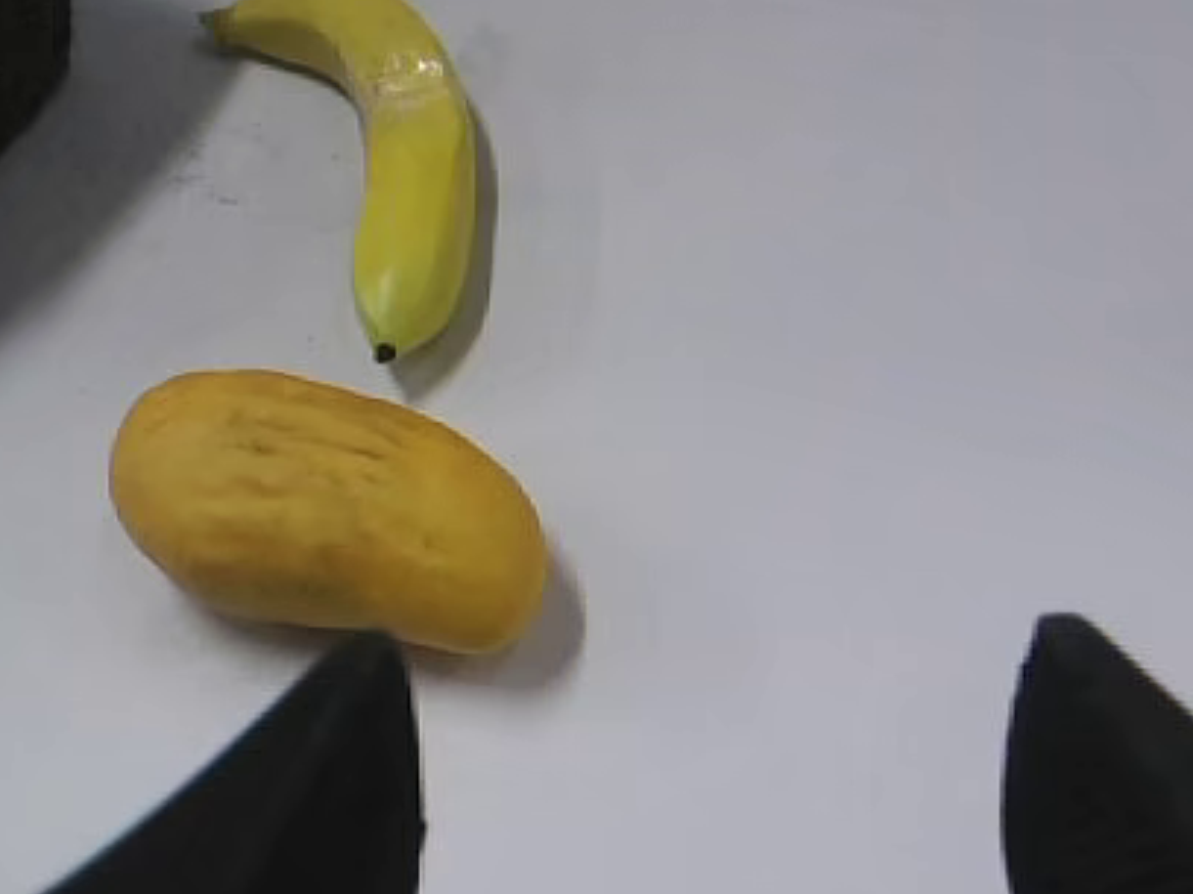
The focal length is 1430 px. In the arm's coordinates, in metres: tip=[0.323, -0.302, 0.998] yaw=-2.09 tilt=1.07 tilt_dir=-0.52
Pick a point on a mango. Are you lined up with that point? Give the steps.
Mango: at (326, 514)
Going straight down, the gripper lands: below the image
Offset right in the image ≈ -0.089 m
Offset up in the image ≈ 0.137 m
Image right, in the arm's axes = (cos(yaw), sin(yaw)) = (cos(-2.09), sin(-2.09)) = (-0.496, -0.868)
Image up, in the arm's axes = (-sin(yaw), cos(yaw)) = (0.868, -0.496)
Move = offset right × image right + offset up × image up = -0.089 × (-0.496, -0.868) + 0.137 × (0.868, -0.496) = (0.163, 0.009) m
New position = tip + move = (0.323, -0.302) + (0.163, 0.009) = (0.486, -0.293) m
Distance to move = √(0.163² + 0.009²) = 0.163 m
Lined up (within 0.02 m)? 0.163 ≥ 0.02, so no
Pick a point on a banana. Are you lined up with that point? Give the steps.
Banana: at (394, 148)
Going straight down, the gripper lands: below the image
Offset right in the image ≈ -0.092 m
Offset up in the image ≈ 0.277 m
Image right, in the arm's axes = (cos(yaw), sin(yaw)) = (cos(-2.09), sin(-2.09)) = (-0.496, -0.868)
Image up, in the arm's axes = (-sin(yaw), cos(yaw)) = (0.868, -0.496)
Move = offset right × image right + offset up × image up = -0.092 × (-0.496, -0.868) + 0.277 × (0.868, -0.496) = (0.286, -0.058) m
New position = tip + move = (0.323, -0.302) + (0.286, -0.058) = (0.609, -0.360) m
Distance to move = √(0.286² + (-0.058)²) = 0.292 m
Lined up (within 0.02 m)? 0.292 ≥ 0.02, so no
